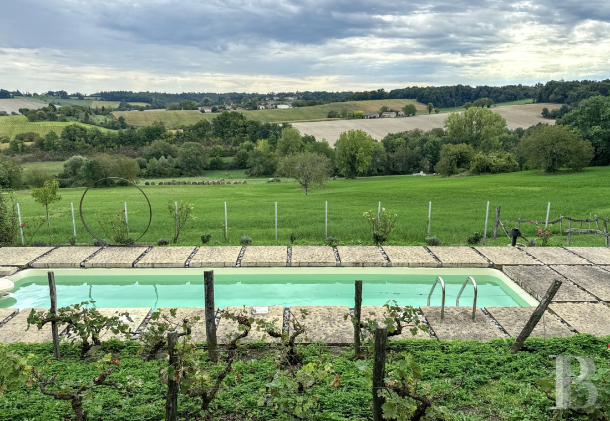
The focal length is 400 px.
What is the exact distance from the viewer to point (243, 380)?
4852mm

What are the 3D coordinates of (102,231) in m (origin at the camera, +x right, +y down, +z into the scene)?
(-6.82, 0.70, 13.60)

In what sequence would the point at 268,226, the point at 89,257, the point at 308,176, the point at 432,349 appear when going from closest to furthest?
the point at 432,349, the point at 89,257, the point at 268,226, the point at 308,176

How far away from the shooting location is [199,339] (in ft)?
19.9

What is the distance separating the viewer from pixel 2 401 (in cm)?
447

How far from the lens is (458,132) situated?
58.4 meters

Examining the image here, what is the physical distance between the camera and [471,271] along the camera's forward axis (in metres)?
9.80

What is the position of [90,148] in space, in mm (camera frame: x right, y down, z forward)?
(-33555, -9655, 63156)

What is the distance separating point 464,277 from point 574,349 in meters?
4.27

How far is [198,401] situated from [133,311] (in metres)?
3.30

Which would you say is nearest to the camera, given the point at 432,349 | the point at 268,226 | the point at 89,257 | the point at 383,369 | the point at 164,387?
the point at 383,369

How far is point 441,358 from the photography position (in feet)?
17.6

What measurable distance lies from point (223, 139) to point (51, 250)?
6594 centimetres

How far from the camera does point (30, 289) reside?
941cm

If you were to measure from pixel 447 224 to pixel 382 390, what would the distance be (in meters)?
11.3

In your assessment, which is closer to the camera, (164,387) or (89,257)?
(164,387)

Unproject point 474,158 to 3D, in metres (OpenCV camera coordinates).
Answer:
(17.61, -5.45, 42.03)

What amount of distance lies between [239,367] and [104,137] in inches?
2756

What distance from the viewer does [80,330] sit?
532 centimetres

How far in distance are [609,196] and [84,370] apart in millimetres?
23820

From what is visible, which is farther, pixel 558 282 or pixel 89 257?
pixel 89 257

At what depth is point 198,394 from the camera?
160 inches

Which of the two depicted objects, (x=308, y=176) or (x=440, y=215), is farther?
(x=308, y=176)
